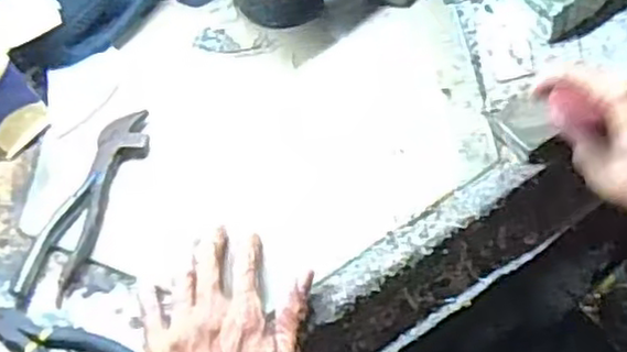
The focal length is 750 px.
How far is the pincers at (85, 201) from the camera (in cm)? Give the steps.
Edges: (146, 111), (26, 307)
Physical size: about 19.7 cm
Size in pixels = sqrt((146 - 26)^2 + (307 - 111)^2) = 230 px
Depth = focal length * physical size / size in pixels = 750 * 19.7 / 230 = 64.2 cm
